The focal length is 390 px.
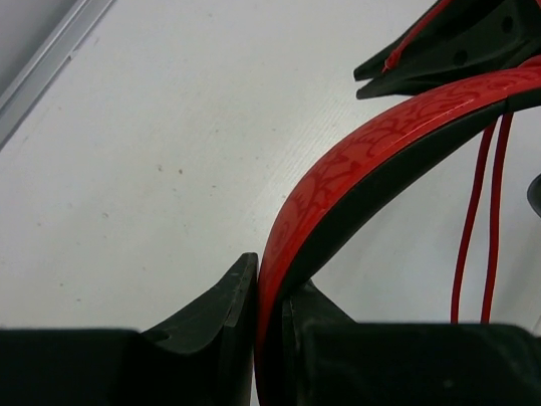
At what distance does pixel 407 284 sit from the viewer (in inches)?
19.15

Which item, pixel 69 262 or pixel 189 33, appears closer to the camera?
pixel 69 262

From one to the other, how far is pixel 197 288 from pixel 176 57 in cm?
30.5

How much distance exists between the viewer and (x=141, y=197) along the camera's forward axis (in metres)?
0.502

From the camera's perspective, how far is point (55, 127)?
51.6cm

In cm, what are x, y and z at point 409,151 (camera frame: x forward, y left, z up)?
(9.2, -3.3, 1.2)

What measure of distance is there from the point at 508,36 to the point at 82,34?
53.5cm

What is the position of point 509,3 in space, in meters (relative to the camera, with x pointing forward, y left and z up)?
(0.181, -0.112, 0.093)

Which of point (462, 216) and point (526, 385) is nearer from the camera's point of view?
point (526, 385)

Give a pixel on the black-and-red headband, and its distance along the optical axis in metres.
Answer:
[362,164], 0.093 metres

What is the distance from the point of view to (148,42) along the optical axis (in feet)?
1.759

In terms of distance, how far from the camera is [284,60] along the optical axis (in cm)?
53.4

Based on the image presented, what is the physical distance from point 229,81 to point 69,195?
251mm

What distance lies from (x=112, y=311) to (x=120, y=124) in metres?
0.237

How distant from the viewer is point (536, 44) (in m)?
0.181

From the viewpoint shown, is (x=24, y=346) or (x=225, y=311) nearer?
(x=24, y=346)

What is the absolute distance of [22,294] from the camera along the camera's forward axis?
480 millimetres

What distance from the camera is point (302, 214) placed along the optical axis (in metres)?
0.098
